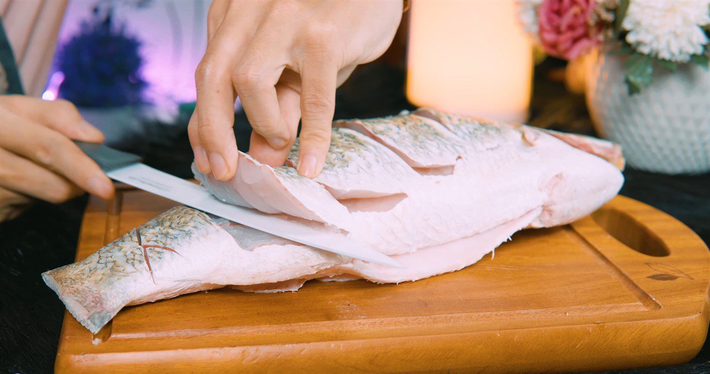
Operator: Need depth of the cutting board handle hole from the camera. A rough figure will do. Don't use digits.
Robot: Fifty-six centimetres.
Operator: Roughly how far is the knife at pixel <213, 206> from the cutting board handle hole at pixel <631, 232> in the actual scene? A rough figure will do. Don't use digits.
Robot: Twenty-six centimetres.
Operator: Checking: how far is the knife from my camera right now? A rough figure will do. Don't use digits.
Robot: Forty-six centimetres.
